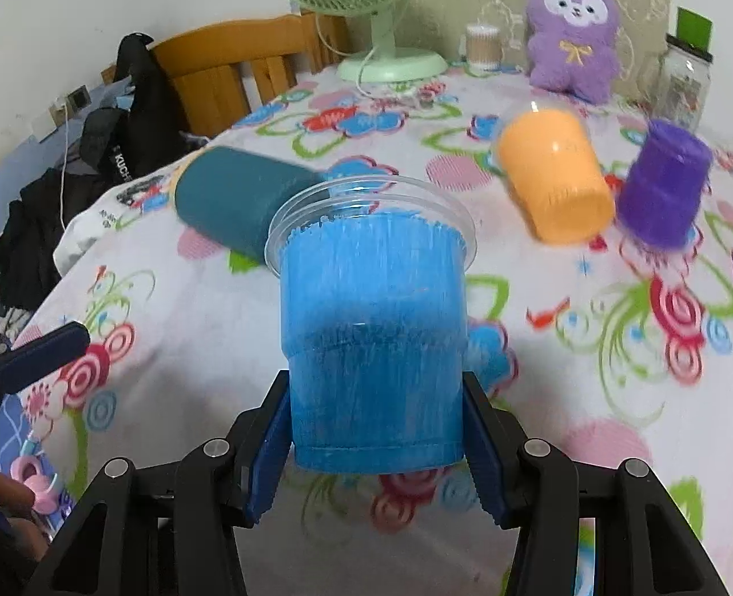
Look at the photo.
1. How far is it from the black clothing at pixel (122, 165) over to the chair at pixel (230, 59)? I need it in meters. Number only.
0.375
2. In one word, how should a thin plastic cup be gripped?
Gently
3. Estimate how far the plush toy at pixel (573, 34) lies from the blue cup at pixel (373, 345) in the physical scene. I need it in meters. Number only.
0.494
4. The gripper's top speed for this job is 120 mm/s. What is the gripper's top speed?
120 mm/s
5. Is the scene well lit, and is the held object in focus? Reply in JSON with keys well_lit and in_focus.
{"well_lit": true, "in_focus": true}
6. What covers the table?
The table is covered with a white cloth patterned with colourful flowers and swirls.
